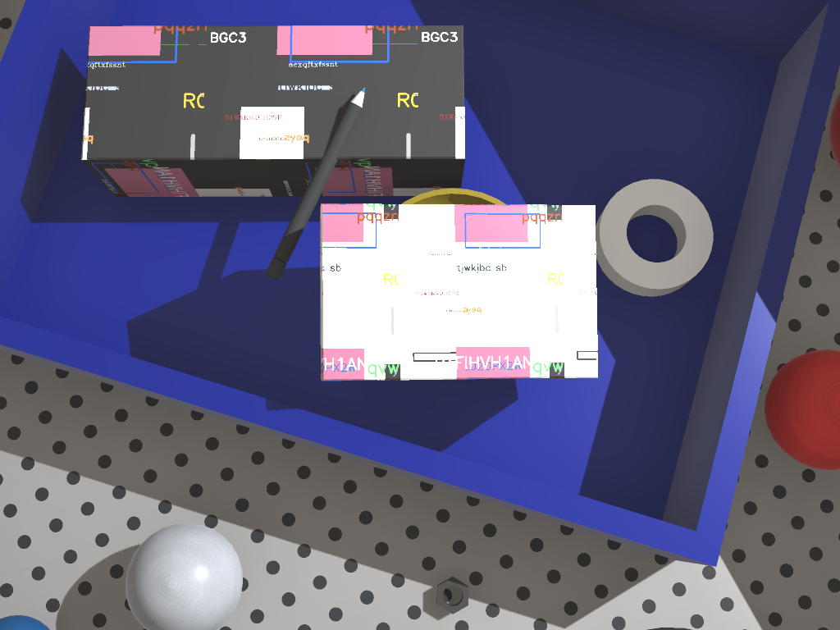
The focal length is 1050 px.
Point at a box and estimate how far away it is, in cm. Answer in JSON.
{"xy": [273, 109], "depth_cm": 52.8}
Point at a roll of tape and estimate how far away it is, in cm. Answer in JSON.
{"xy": [664, 207], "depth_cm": 56.7}
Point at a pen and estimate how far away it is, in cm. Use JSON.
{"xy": [316, 187], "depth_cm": 52.3}
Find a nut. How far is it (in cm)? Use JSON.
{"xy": [461, 603], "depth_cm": 53.9}
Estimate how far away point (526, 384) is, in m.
0.566
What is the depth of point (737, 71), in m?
0.601
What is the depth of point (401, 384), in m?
0.566
